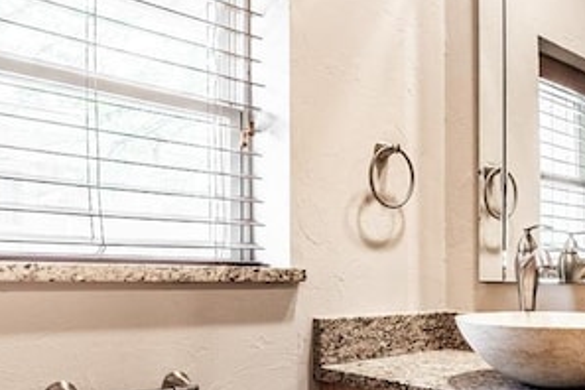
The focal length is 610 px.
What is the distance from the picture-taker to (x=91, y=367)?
1.06m

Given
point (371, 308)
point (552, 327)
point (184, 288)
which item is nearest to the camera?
point (552, 327)

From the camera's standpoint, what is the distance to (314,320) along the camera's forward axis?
1.29m

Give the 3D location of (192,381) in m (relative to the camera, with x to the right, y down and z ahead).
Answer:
(-0.18, 0.35, 1.13)

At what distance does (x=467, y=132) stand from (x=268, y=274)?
2.21ft

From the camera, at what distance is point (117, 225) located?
1201 millimetres

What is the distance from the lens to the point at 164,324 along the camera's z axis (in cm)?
113

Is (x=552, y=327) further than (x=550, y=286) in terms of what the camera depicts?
No

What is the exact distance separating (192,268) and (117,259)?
0.47ft

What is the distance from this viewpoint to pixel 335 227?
1.34m

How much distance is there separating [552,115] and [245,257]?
0.77 metres

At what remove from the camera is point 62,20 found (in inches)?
47.4

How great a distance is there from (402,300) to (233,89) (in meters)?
0.61

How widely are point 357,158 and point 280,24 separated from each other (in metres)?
0.32

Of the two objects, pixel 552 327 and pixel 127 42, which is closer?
pixel 552 327

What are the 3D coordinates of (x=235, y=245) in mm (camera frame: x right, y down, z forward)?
(-115, 112, 1327)

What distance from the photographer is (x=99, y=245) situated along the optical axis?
45.8 inches

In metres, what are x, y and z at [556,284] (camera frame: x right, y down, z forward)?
(0.60, 0.20, 1.30)

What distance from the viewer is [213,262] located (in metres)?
1.28

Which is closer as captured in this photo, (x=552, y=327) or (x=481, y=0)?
(x=552, y=327)

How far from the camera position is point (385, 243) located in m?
1.41

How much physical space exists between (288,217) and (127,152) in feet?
1.07

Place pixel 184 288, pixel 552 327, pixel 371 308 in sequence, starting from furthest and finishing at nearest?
1. pixel 371 308
2. pixel 184 288
3. pixel 552 327
